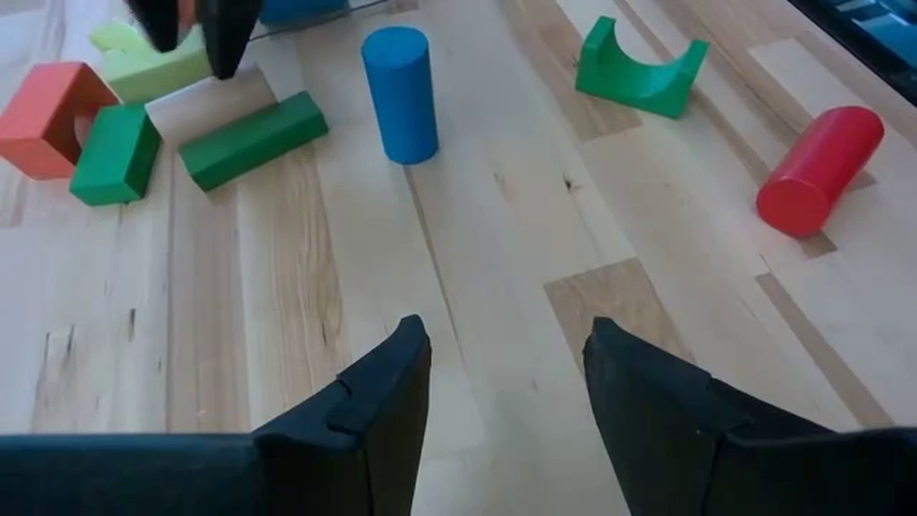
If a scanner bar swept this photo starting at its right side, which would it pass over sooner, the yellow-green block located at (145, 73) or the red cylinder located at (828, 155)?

the red cylinder

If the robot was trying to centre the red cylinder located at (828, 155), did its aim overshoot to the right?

no

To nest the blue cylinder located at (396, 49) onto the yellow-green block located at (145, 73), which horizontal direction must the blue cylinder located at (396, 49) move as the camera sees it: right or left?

left

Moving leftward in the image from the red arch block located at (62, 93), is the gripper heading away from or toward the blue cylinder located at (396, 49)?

away from

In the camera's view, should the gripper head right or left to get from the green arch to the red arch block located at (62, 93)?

left

